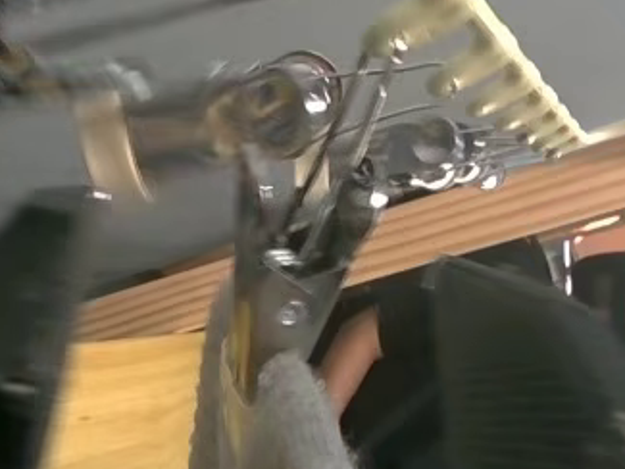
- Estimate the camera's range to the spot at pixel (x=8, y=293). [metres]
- About 0.071 metres
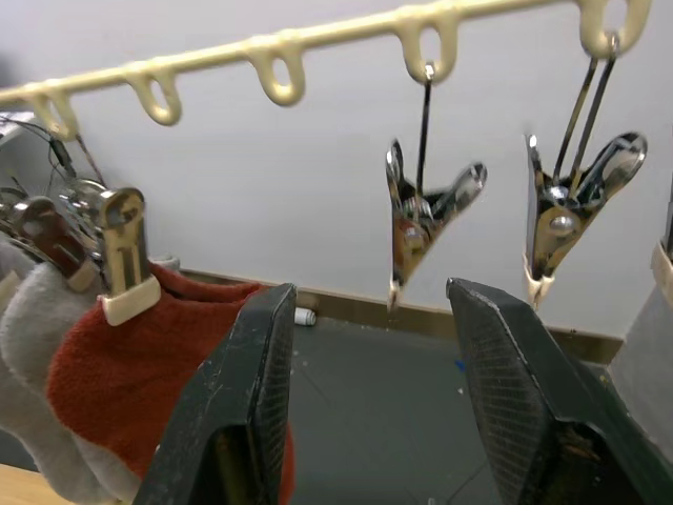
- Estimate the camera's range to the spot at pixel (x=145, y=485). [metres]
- About 0.052 metres
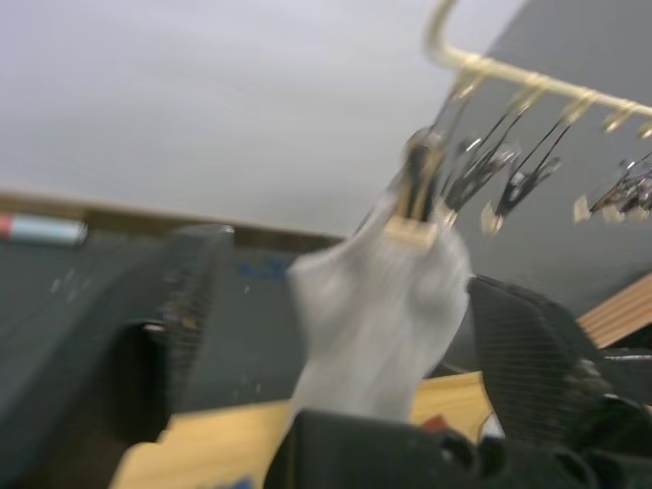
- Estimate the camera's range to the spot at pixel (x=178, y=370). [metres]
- About 0.068 metres
